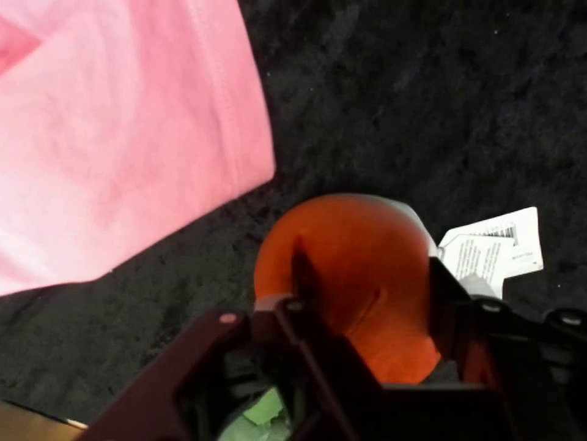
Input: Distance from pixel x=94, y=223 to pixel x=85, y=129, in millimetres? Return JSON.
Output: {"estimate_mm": 36}
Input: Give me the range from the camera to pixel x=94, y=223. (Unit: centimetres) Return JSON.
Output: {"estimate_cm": 17.2}
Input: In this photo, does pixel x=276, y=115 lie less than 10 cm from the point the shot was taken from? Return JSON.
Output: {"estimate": false}
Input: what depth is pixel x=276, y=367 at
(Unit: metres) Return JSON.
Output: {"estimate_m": 0.118}
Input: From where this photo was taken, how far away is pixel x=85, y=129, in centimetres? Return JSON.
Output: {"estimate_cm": 15.8}
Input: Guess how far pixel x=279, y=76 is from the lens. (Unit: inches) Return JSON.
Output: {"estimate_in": 7.2}
